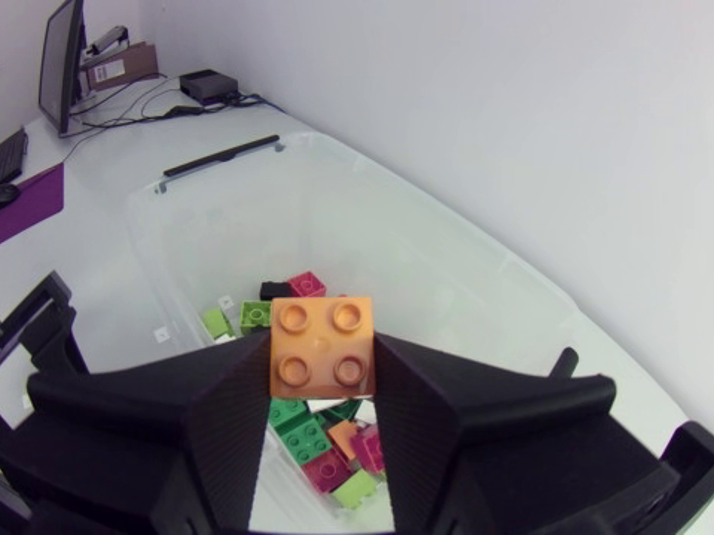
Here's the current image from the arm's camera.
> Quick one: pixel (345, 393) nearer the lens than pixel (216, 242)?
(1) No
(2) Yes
(2)
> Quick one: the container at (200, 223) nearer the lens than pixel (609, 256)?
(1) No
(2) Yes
(2)
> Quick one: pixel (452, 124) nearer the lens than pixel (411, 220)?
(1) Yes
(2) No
(2)
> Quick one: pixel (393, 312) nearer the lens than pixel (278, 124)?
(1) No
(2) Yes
(2)
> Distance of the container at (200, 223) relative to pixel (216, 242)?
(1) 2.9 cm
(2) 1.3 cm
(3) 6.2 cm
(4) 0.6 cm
(1)
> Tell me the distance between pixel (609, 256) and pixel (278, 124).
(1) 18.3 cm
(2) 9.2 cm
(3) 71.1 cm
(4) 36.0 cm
(3)
